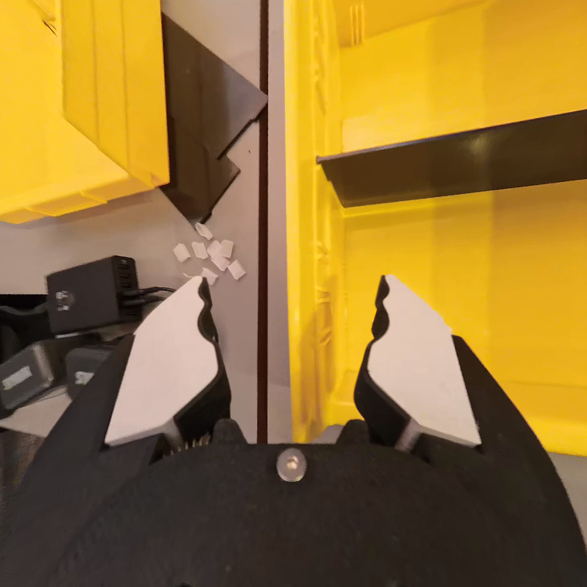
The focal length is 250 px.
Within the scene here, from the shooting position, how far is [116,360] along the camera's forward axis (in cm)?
7.6

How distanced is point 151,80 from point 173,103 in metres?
0.025

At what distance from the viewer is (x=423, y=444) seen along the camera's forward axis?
0.057 m

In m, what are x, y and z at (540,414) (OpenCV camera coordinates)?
(0.132, 0.065, 0.132)

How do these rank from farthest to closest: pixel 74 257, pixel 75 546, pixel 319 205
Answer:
pixel 74 257 > pixel 319 205 > pixel 75 546

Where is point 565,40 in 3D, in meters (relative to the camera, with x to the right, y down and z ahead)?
(0.174, -0.162, 0.158)

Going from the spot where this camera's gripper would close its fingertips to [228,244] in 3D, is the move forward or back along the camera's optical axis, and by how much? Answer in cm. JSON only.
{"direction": "forward", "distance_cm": 9.4}

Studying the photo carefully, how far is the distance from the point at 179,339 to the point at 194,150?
0.793 ft

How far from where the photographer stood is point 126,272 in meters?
0.260

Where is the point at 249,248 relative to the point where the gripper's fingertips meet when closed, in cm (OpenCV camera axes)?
(-4.2, -3.2, 9.1)

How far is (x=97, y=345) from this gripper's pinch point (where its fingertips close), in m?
0.207

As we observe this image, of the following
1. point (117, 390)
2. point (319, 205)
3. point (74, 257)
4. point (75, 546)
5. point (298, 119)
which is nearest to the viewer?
point (75, 546)

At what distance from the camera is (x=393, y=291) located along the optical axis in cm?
10.8

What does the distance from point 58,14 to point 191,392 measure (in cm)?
25.2

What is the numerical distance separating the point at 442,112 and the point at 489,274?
0.122 metres

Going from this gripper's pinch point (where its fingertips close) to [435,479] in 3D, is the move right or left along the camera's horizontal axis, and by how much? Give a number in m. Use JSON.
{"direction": "right", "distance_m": 0.027}

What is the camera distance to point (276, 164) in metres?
0.217

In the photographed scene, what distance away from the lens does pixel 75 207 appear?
0.815ft

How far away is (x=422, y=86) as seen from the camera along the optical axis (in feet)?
0.595

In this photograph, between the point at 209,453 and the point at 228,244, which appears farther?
the point at 228,244

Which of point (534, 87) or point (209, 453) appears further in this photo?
point (534, 87)

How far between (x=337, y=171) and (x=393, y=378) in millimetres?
113

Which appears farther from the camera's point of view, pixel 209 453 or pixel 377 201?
pixel 377 201

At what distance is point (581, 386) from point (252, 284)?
242 millimetres

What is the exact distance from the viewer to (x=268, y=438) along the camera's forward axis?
21.8 cm

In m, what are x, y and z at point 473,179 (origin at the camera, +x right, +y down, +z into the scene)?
(0.111, -0.070, 0.152)

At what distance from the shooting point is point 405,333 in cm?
8.6
